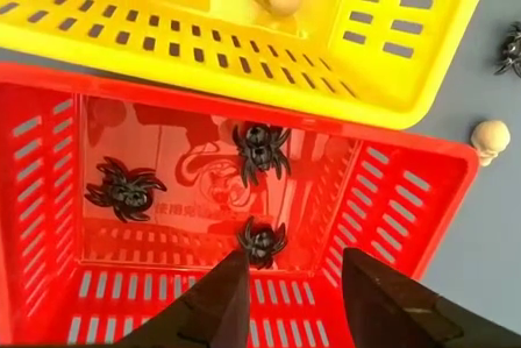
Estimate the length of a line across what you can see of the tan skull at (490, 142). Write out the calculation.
Actual size ≈ 1.8 cm
Edge pixels: (475, 125), (500, 153)
Size in the image = sqrt((500 - 475)^2 + (153 - 125)^2) = 38 px
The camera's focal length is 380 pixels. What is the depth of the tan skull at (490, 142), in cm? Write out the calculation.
Depth = focal length * actual size / size in the image = 380 * 1.8 / 38 = 18.0 cm
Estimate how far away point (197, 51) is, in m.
0.112
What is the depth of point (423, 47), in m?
0.113
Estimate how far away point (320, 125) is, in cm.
11.0
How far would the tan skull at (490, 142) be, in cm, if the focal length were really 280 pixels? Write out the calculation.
Depth = focal length * actual size / size in the image = 280 * 1.8 / 38 = 13.3 cm
